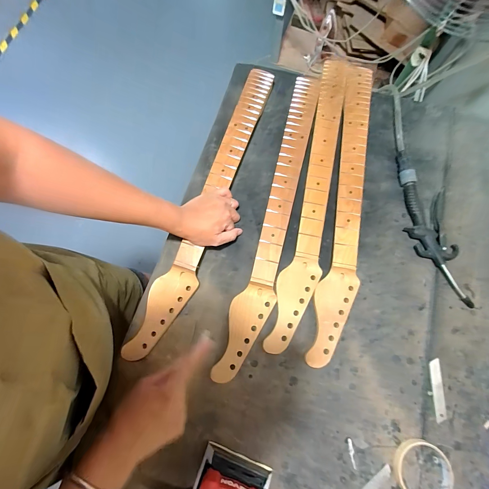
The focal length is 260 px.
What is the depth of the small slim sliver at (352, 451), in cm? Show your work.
Edges: (348, 437), (354, 470)
Real span ≈ 5.3 cm
Span in pixels = √((354 - 348)² + (470 - 437)²) = 34 px
Distance = focal length × real span / span in pixels = 260 × 5.3 / 34 = 40.5 cm
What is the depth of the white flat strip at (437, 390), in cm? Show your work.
Edges: (433, 359), (441, 422)
Real span ≈ 11.0 cm
Span in pixels = √((441 - 433)² + (422 - 359)²) = 64 px
Distance = focal length × real span / span in pixels = 260 × 11.0 / 64 = 44.7 cm
